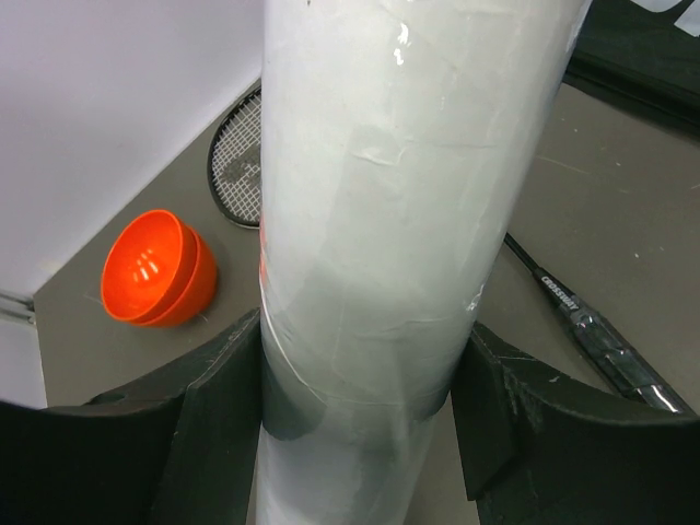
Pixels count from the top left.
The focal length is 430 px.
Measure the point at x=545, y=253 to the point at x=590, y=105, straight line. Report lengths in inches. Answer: 5.6 inches
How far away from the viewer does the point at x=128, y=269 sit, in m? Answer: 0.433 metres
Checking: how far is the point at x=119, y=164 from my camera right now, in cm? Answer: 60.6 centimetres
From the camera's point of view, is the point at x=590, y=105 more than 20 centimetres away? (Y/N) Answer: Y
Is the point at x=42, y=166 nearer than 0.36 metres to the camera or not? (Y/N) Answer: N
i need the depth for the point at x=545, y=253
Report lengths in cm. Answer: 32.5 centimetres
